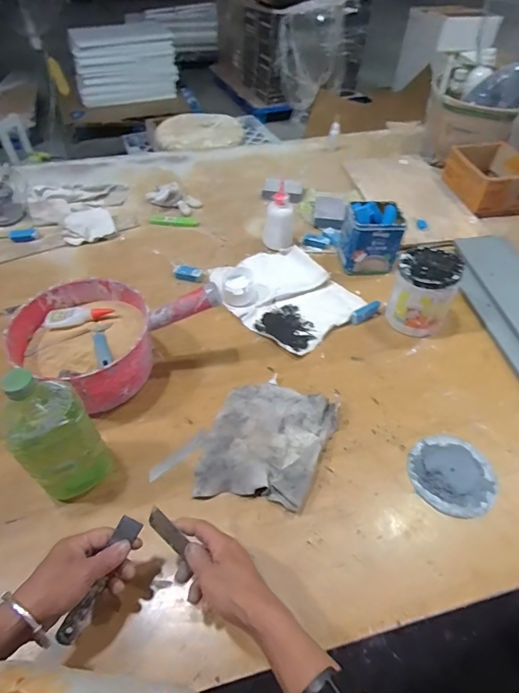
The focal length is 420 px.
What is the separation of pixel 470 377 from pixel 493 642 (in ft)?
3.10

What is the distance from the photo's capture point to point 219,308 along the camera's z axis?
0.77 metres

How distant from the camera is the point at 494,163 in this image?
3.480ft

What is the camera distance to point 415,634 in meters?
1.11

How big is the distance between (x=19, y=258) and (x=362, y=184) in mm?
820

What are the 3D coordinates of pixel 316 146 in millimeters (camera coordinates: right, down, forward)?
(169, -593, 1243)

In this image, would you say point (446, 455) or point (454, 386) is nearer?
point (446, 455)

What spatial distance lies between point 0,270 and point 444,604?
0.92 metres

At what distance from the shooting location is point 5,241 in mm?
892

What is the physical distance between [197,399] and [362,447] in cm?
25.9

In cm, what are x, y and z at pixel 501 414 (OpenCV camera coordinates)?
(36.3, 10.1, 62.8)

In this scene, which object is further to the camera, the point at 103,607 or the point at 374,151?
the point at 374,151

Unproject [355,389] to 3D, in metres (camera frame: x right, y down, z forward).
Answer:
(0.152, 0.068, 0.660)

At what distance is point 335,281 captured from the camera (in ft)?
2.73

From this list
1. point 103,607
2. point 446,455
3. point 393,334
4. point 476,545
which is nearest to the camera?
point 103,607

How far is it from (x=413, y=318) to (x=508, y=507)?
1.011 feet

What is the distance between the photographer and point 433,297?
66.4 cm

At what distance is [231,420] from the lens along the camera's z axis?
617mm

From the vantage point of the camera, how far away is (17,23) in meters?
2.05

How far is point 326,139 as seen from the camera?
1.28 meters

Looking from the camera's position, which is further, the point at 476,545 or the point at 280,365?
the point at 280,365

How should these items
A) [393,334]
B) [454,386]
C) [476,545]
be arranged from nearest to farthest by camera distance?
[476,545] → [454,386] → [393,334]

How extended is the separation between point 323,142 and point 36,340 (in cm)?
102.7
